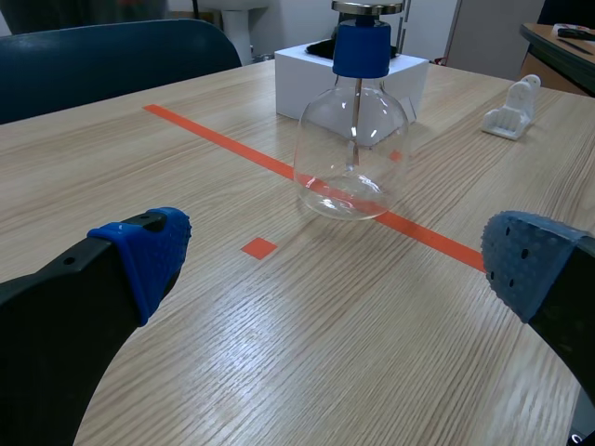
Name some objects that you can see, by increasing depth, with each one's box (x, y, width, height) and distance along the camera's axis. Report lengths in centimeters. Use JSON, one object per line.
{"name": "round glass flask", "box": [294, 15, 114, 205], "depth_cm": 25.7}
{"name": "white box", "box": [275, 44, 154, 79], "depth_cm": 43.5}
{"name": "white plastic holder", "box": [482, 74, 59, 66], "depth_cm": 44.1}
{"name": "dark blue chair", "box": [0, 20, 241, 104], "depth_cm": 48.7}

